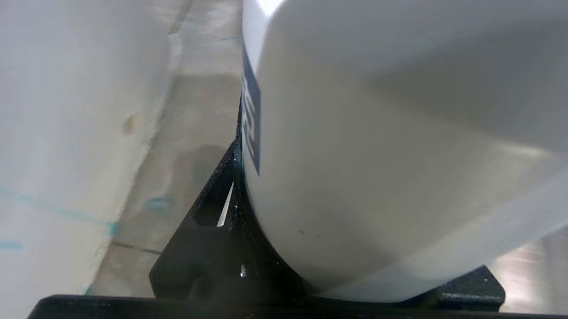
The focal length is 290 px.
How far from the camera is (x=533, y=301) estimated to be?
0.205 meters

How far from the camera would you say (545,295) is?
20.0 centimetres

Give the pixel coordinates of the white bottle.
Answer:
(377, 177)

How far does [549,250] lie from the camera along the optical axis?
21.1 centimetres

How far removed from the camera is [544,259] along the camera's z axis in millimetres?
209

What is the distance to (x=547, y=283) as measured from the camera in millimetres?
202
